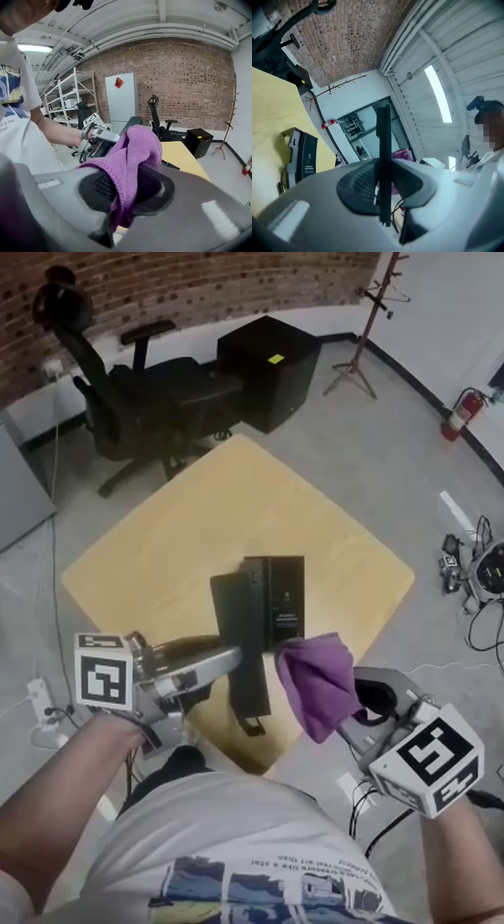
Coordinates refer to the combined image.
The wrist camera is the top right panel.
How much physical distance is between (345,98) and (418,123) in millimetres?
2593

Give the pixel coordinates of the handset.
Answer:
(383,163)

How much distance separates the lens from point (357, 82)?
220.7 cm

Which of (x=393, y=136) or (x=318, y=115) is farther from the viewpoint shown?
(x=393, y=136)

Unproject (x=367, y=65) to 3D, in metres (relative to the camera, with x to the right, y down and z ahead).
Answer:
(-0.364, -1.858, 1.879)

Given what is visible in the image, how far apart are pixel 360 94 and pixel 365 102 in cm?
29.1

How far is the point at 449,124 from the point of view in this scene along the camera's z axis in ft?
4.471

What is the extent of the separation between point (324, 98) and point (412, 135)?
10.873 feet

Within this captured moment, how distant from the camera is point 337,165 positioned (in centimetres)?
141.3

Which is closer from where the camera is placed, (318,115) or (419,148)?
(318,115)

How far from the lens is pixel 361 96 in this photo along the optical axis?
2284 mm

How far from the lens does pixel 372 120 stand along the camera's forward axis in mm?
2661

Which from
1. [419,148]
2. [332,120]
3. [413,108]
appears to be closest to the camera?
[332,120]

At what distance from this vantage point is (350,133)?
245.6 cm

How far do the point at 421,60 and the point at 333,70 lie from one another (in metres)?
2.162

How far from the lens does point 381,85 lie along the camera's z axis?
95.11 inches

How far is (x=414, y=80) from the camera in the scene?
172.2 centimetres

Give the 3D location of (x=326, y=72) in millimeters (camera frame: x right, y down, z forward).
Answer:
(-1301, -1310, 1379)
